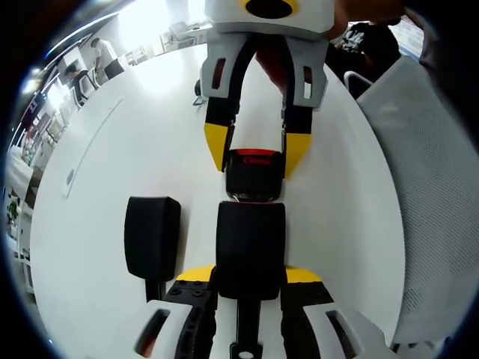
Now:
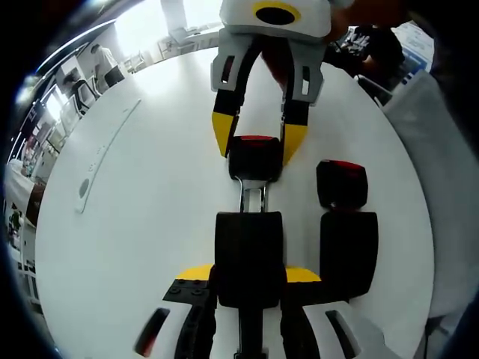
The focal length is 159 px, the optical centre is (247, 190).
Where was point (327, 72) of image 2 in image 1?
hidden
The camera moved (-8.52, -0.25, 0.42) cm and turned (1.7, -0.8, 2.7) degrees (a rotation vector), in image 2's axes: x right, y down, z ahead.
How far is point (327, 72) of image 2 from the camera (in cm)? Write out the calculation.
Match in image 1: hidden, so can't triangulate
Depth ~ 28.7 cm
